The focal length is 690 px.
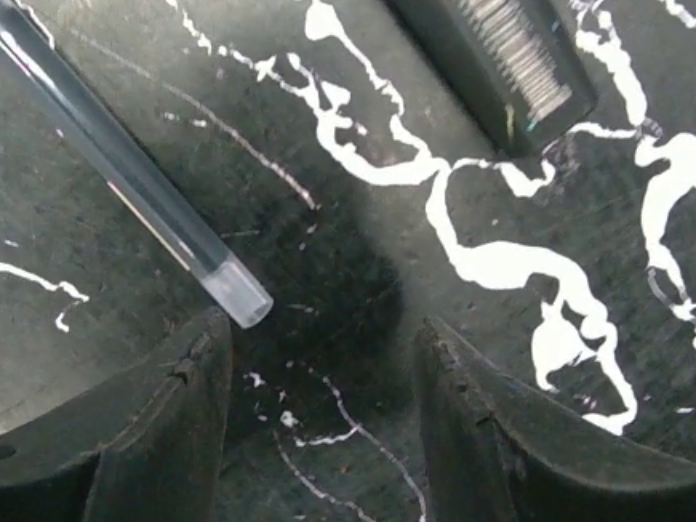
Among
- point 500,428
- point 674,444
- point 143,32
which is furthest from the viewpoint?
point 674,444

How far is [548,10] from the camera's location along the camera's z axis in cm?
13.8

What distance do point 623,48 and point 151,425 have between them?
0.129m

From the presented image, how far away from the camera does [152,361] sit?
0.375 ft

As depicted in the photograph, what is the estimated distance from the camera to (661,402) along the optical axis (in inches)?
7.31

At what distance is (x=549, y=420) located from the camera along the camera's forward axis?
9.1 centimetres

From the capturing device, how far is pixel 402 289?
6.48 inches

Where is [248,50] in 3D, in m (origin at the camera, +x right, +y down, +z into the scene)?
(-0.021, -0.044, 0.143)

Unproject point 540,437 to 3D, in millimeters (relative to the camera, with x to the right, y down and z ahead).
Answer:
(23, 21, 84)

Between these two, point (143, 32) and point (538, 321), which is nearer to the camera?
point (143, 32)

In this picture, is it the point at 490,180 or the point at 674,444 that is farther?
the point at 674,444

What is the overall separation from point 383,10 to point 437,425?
0.086 metres

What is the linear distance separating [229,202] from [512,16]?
0.070m

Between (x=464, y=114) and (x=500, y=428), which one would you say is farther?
(x=464, y=114)

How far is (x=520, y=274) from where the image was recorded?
0.168 meters

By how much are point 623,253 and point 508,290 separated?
0.030 meters

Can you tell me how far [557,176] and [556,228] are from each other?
12 mm

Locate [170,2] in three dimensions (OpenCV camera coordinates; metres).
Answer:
(-0.036, -0.052, 0.138)

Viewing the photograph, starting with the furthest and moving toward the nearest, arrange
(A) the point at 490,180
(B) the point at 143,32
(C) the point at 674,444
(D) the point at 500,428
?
(C) the point at 674,444, (A) the point at 490,180, (B) the point at 143,32, (D) the point at 500,428

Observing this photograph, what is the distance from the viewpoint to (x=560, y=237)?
167 millimetres

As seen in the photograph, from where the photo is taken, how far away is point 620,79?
15.7 cm

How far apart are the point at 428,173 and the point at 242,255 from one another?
0.046 m

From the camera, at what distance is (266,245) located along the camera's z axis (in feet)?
0.513
